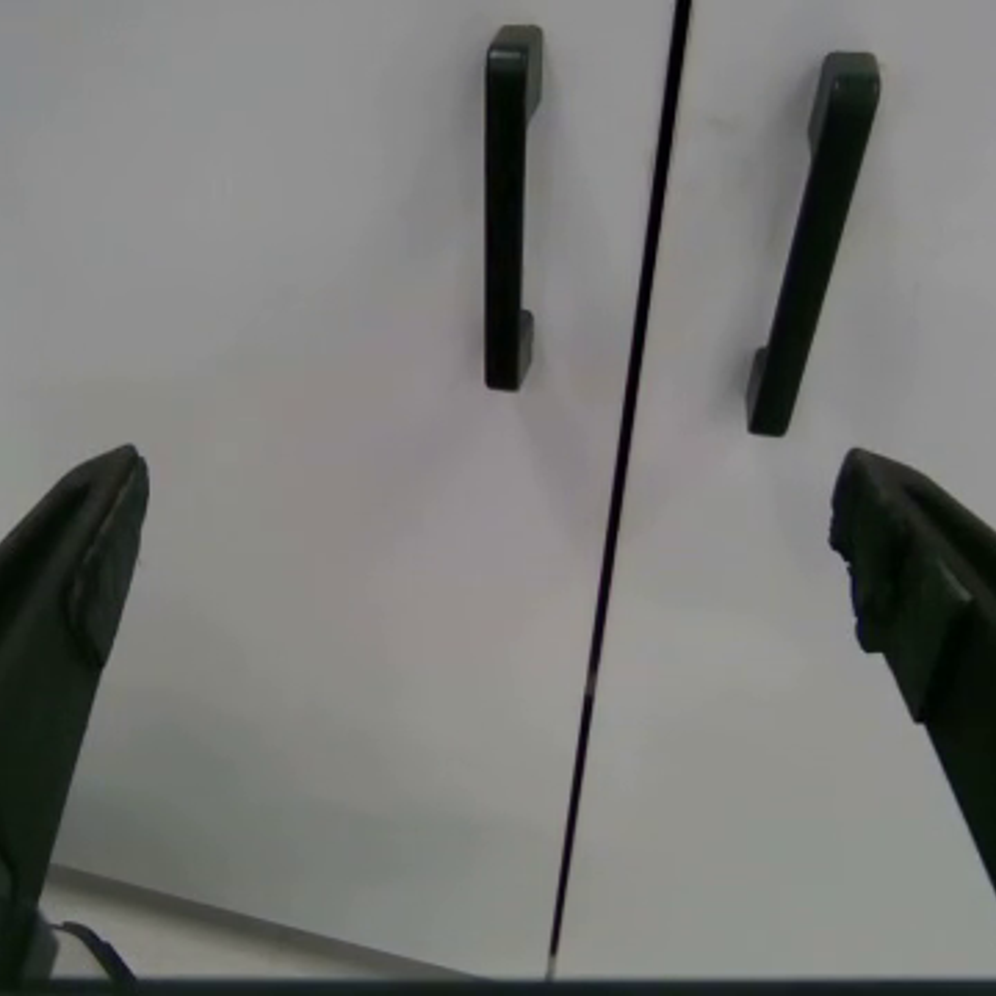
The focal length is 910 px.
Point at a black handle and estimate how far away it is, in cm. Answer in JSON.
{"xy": [845, 100], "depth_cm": 20.5}
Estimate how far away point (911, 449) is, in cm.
28.0
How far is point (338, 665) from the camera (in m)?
0.43
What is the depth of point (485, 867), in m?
0.51
